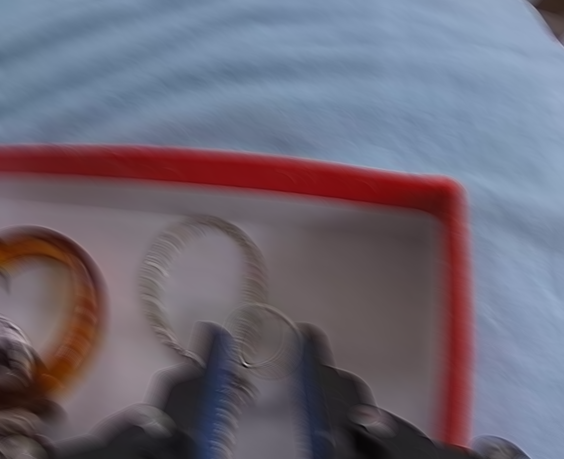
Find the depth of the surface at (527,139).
about 7.1 inches

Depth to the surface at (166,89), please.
about 7.7 inches

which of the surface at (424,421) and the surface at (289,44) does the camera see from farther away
the surface at (289,44)

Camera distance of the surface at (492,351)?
about 5.0 inches

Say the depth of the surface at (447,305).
about 4.3 inches

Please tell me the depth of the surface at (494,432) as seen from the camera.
about 4.4 inches

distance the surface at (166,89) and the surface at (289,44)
about 2.7 inches

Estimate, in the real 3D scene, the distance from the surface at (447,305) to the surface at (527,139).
about 4.9 inches

